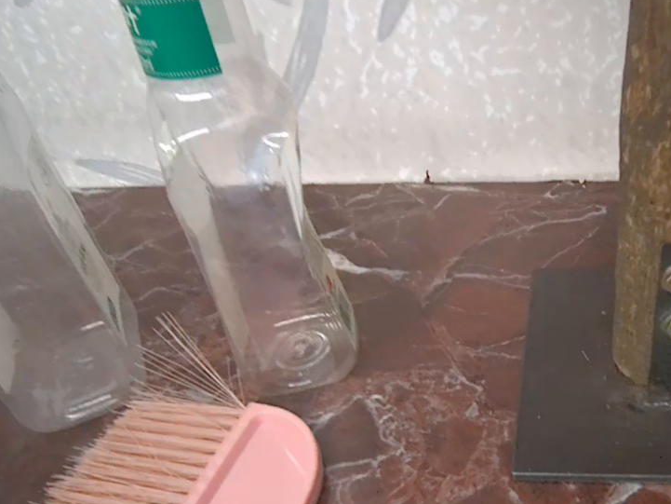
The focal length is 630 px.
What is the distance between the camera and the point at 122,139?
0.630m

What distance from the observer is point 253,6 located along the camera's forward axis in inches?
20.70

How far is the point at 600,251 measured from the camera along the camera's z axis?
37.1 centimetres

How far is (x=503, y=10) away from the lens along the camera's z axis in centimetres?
45.4

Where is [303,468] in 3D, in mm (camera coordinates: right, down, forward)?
(-12, 90, 287)

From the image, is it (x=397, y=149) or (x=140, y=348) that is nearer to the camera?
(x=140, y=348)

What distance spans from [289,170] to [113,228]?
291mm

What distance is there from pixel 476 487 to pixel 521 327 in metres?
0.103

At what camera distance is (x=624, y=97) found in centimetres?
22.4

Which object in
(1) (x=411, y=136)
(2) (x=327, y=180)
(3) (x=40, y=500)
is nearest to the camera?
(3) (x=40, y=500)

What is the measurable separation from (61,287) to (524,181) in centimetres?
29.4

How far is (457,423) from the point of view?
29.1 centimetres

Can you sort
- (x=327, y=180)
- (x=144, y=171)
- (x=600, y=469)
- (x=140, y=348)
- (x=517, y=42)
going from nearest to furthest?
(x=600, y=469) → (x=140, y=348) → (x=517, y=42) → (x=327, y=180) → (x=144, y=171)

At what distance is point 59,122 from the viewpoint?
2.116 ft

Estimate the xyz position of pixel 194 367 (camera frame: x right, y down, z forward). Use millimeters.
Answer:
(-70, 61, 376)

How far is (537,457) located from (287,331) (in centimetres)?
13.4

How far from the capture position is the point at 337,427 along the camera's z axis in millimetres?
313

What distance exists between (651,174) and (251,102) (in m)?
0.160

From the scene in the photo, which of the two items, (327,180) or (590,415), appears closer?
(590,415)

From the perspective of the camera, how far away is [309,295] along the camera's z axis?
31.7 centimetres

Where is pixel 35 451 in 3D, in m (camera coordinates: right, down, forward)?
(-0.138, 0.094, 0.356)

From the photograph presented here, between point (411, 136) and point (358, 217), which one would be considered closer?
point (358, 217)

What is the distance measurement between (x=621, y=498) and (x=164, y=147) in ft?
0.745
